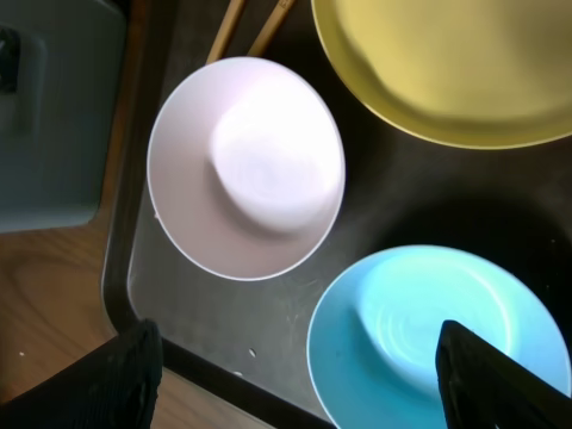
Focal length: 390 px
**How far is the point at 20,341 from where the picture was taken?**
roughly 14.6 inches

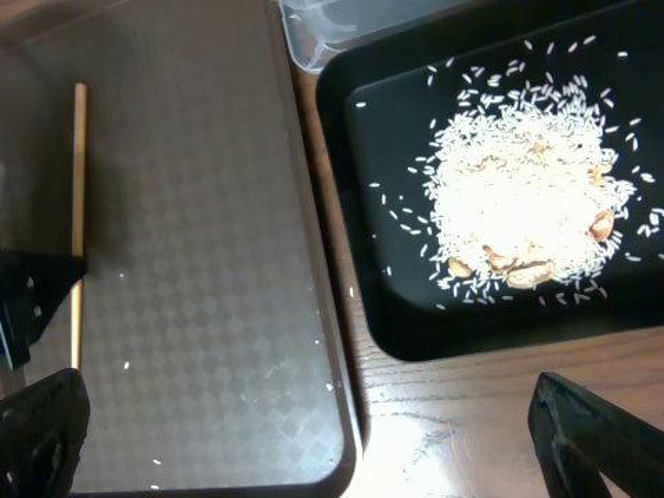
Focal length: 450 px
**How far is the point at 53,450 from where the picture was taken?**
roughly 3.2 inches

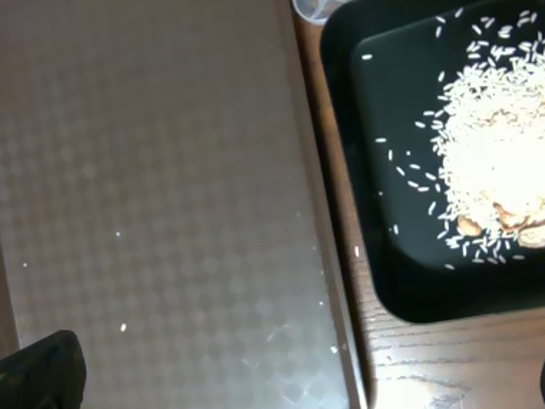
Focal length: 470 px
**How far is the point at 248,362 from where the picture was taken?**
roughly 13.0 inches

